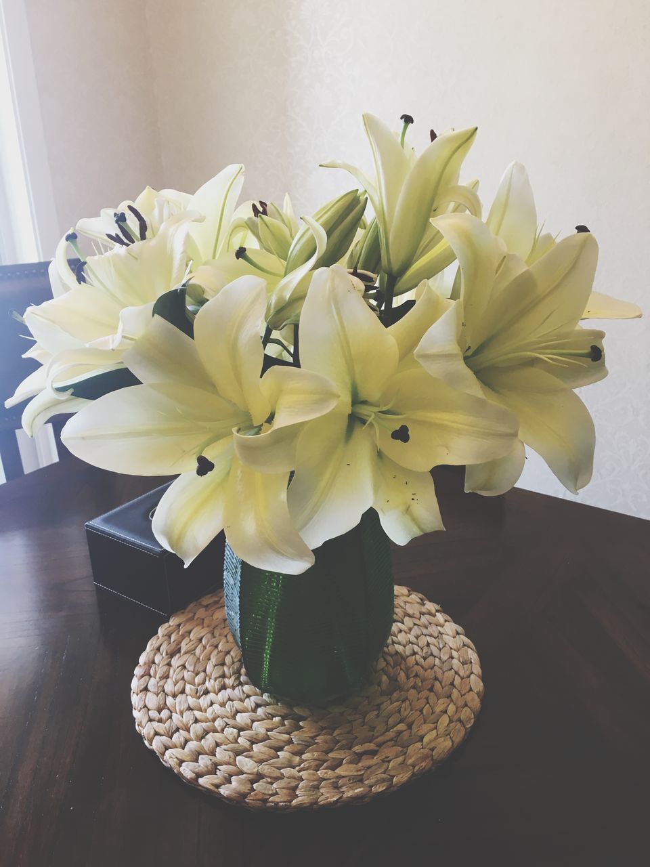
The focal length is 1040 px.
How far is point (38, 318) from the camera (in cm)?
70.2
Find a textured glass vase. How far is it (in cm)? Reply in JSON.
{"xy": [314, 616], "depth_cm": 78.9}
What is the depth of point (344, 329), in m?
0.640
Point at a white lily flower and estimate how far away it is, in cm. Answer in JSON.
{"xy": [210, 431], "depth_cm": 68.5}
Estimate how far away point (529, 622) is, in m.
0.973
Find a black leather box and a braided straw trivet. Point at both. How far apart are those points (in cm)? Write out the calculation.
Black leather box: at (148, 559), depth ≈ 97.9 cm
Braided straw trivet: at (305, 737), depth ≈ 81.5 cm
Difference across the image ≈ 19.3 cm
Depth difference = 97.9 - 81.5 = 16.4 cm
Total distance = sqrt(difference across the image^2 + depth difference^2) = sqrt(19.3^2 + 16.4^2) = 25.3 cm
